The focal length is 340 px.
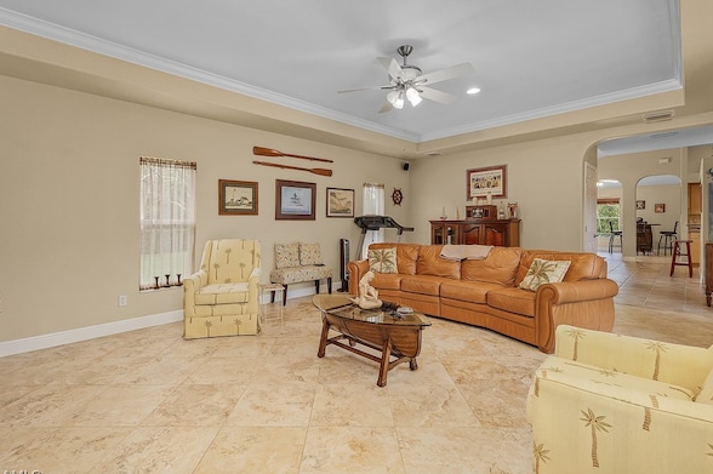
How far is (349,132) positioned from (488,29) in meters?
2.86

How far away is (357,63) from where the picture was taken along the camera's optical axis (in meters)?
3.58

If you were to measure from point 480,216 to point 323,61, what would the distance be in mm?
4100

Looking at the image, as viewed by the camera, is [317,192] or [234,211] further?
[317,192]

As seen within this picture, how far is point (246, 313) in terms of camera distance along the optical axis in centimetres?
371

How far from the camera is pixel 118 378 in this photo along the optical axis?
2.66 metres

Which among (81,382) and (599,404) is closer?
(599,404)

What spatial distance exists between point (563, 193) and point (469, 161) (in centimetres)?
173

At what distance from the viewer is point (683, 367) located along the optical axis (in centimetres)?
168

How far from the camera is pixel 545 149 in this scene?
577 cm

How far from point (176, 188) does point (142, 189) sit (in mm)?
387

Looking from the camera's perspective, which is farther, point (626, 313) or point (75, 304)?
point (626, 313)

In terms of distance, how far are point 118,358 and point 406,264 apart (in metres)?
3.60

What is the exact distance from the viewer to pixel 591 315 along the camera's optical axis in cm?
349

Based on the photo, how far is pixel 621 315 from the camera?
15.0ft

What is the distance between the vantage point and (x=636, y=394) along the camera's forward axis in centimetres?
122

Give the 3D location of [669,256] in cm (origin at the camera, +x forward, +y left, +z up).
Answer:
(1084, -961, -59)

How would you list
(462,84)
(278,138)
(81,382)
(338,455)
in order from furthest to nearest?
(278,138), (462,84), (81,382), (338,455)

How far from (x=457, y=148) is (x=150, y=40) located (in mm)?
5072

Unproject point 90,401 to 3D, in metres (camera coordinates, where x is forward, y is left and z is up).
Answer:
(2.31, 1.83, -1.13)

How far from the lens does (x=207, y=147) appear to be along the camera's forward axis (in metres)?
4.51

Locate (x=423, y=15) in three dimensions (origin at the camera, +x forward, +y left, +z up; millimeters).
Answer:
(2772, -543, 1799)

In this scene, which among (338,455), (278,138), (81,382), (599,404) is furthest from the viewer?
(278,138)
